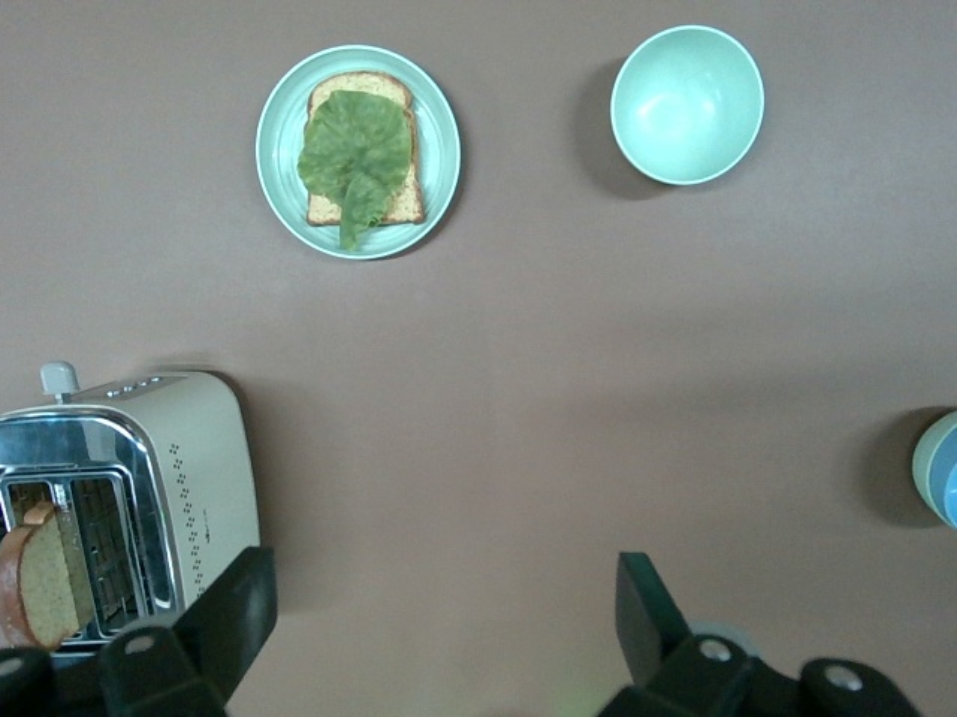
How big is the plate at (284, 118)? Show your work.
Actual size ≈ 20.0 cm
Edge pixels: (358, 45), (358, 259)
Size in pixels = 259 − 45 = 214 px
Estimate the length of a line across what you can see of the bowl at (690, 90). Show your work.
Actual size ≈ 13.5 cm
Edge pixels: (610, 105), (763, 105)
Size in pixels = 763 − 610 = 153 px
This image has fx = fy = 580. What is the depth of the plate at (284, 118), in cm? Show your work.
Depth = focal length × actual size / size in pixels = 580 × 20.0 / 214 = 54.2 cm
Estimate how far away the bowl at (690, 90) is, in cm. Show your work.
Depth = focal length × actual size / size in pixels = 580 × 13.5 / 153 = 51.2 cm
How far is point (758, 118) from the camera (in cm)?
51.5
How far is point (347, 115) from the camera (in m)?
0.55
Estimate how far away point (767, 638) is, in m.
0.65
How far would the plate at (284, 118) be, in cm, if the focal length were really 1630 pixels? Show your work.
Depth = focal length × actual size / size in pixels = 1630 × 20.0 / 214 = 152.3 cm
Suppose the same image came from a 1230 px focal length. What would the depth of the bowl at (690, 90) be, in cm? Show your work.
Depth = focal length × actual size / size in pixels = 1230 × 13.5 / 153 = 108.5 cm
